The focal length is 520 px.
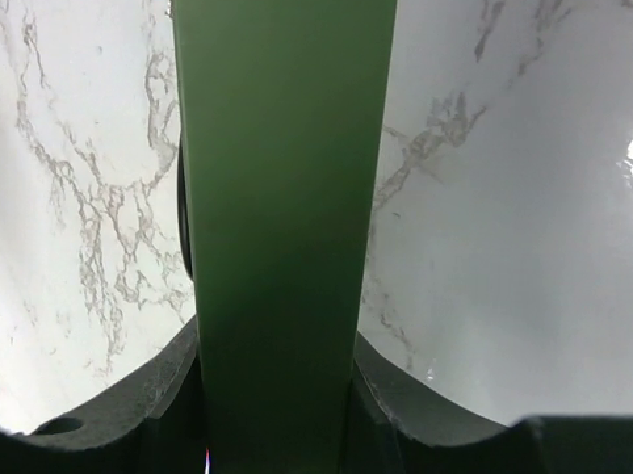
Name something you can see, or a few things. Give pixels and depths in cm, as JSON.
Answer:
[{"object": "green socket strip", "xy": [280, 135], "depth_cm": 7.4}]

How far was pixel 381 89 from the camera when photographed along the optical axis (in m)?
0.071

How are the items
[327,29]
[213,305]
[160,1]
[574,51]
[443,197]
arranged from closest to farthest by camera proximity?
[327,29] < [213,305] < [574,51] < [443,197] < [160,1]

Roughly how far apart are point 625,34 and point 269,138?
0.100 meters

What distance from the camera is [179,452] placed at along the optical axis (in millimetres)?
88

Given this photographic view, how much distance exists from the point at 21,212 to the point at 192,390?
0.186 m

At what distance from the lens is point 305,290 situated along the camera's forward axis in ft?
0.284

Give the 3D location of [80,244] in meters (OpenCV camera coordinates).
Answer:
(-0.107, 0.004, 0.226)

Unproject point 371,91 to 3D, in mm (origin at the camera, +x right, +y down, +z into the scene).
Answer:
(7, -20, 71)

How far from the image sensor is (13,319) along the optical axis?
0.874 feet

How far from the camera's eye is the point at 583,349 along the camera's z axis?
0.489 feet

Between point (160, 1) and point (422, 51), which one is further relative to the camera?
point (160, 1)

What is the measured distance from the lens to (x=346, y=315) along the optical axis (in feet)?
0.294

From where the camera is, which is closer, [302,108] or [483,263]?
[302,108]

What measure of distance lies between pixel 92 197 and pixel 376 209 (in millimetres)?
126

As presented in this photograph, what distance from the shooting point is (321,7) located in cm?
6.5

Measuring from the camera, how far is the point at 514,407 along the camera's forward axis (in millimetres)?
162

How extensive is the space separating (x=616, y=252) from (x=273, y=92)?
111 millimetres
